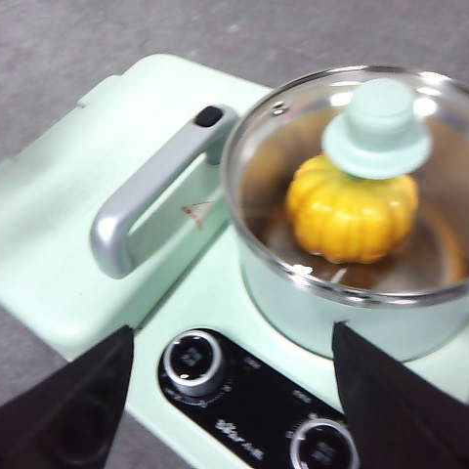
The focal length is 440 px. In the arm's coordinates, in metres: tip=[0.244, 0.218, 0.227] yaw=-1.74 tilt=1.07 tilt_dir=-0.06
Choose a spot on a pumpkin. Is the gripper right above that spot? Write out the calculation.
Pumpkin: at (352, 208)
Where the gripper would land: (280, 461)
Gap right in the image: about 0.056 m
Gap up in the image: about 0.126 m
Image right, in the arm's axes = (cos(yaw), sin(yaw)) = (cos(-1.74), sin(-1.74)) = (-0.168, -0.986)
Image up, in the arm's axes = (-sin(yaw), cos(yaw)) = (0.986, -0.168)
Move = gap right * image right + gap up * image up = 0.056 * (-0.168, -0.986) + 0.126 * (0.986, -0.168) = (0.115, -0.076) m
Target = tip + move = (0.244, 0.218) + (0.115, -0.076) = (0.359, 0.142) m
Length of the move = sqrt(0.115^2 + (-0.076)^2) = 0.138 m
Lined up (within 0.02 m)? 0.138 >= 0.02, so no
